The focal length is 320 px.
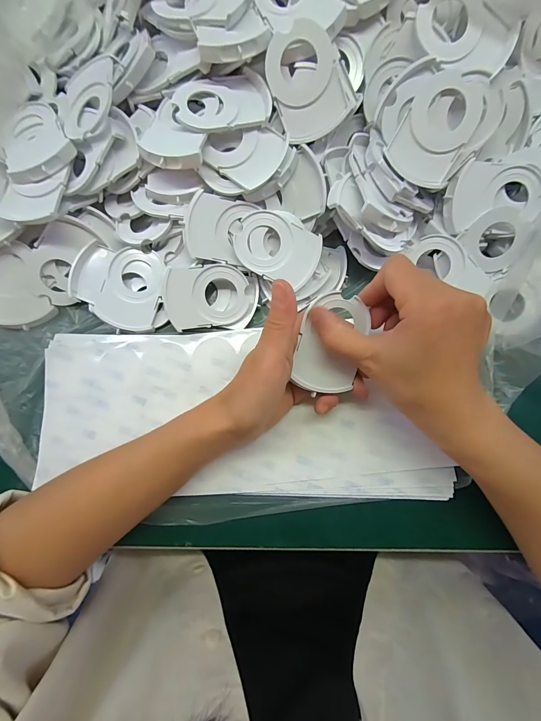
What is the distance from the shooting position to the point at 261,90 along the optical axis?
0.27 meters

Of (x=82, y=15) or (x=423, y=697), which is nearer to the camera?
(x=423, y=697)

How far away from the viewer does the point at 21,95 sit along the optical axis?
0.30 metres

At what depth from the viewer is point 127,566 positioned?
0.35 m

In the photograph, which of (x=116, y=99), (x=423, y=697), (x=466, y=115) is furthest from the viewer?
(x=116, y=99)

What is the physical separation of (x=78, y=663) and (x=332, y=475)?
0.719ft

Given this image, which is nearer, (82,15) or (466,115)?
(466,115)

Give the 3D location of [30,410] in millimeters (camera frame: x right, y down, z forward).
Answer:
(-213, 45, 285)

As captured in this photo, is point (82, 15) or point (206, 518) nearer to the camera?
point (206, 518)

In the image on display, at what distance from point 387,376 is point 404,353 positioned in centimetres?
2.0

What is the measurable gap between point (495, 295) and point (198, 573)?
38.2 centimetres

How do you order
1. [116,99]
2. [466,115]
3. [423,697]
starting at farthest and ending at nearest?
[116,99], [466,115], [423,697]

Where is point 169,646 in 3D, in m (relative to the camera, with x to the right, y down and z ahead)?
(-0.074, 0.209, 0.234)

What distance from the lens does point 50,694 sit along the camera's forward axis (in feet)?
0.63

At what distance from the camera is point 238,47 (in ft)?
0.82

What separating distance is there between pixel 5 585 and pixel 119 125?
354mm

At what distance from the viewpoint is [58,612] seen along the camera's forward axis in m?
0.21

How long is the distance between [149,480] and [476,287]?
31.4 centimetres

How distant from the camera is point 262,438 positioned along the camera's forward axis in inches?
10.72

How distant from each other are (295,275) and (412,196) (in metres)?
0.12

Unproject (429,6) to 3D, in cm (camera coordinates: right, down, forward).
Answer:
(12.4, -27.6, 25.0)

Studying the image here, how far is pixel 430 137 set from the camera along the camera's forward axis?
260 mm

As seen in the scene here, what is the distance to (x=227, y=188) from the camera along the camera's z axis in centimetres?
27.5
